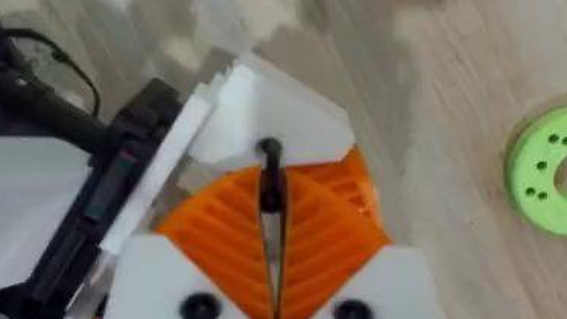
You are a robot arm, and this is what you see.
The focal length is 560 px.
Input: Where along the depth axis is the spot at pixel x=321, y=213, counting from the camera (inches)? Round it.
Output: It's about 6 inches away.
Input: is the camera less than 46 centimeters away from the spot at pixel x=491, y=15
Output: Yes
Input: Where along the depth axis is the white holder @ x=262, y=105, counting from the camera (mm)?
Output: Close to 198 millimeters.
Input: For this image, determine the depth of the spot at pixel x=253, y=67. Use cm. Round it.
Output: It's 20 centimeters away.
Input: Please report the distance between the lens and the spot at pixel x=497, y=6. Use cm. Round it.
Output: Approximately 36 centimeters.
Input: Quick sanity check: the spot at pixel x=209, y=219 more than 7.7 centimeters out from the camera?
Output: Yes
